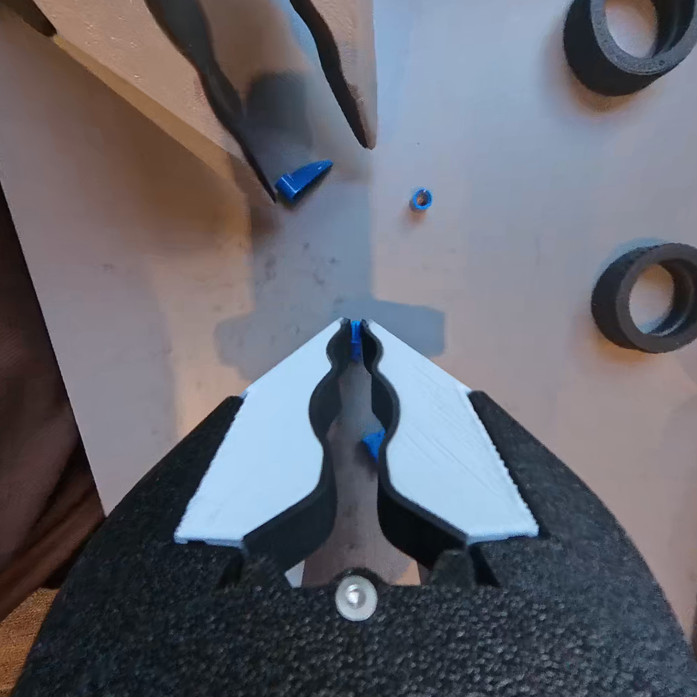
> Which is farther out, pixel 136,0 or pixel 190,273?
pixel 190,273
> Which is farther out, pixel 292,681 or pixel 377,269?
pixel 377,269
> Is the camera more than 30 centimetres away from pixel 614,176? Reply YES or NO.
NO
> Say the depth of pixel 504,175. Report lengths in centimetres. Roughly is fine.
15 centimetres
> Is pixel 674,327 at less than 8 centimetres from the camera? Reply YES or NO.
NO
